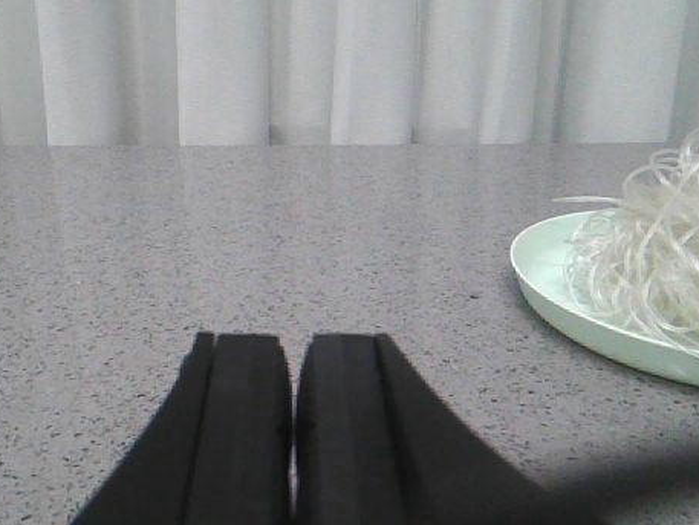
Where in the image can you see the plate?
[566,302]

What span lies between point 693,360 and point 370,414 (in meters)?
0.248

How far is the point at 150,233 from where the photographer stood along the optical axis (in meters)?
0.486

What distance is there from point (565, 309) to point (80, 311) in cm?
23.4

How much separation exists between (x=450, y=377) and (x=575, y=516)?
0.252m

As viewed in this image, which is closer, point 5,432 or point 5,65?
point 5,432

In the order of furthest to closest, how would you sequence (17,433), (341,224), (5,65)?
(5,65) > (341,224) > (17,433)

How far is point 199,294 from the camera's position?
396 millimetres

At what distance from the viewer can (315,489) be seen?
3.18 inches

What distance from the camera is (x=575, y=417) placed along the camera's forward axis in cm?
29.9

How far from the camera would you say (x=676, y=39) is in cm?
70.8

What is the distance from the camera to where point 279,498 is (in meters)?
0.079

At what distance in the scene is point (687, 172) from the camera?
0.341 m

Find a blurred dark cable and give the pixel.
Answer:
(664, 466)

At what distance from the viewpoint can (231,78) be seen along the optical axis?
2.314 ft

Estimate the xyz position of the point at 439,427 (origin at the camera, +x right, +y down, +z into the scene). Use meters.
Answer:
(0.010, 0.019, 0.088)

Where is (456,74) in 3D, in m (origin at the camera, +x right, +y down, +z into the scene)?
(0.104, -0.183, 0.730)

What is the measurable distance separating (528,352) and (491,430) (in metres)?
0.066

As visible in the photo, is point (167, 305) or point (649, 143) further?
point (649, 143)
